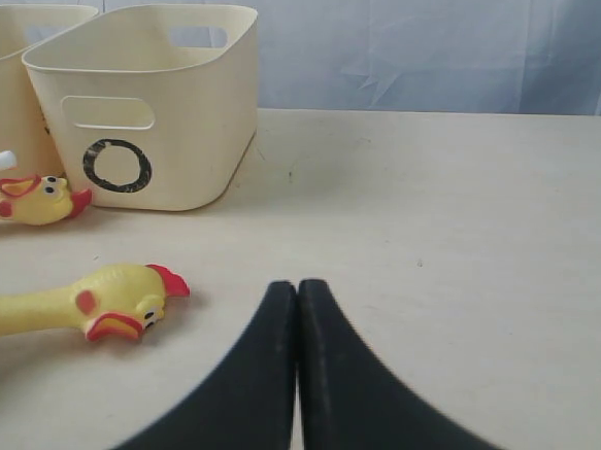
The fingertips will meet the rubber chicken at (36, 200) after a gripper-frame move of 22 centimeters to the left, 10 centimeters down and 32 centimeters forward.
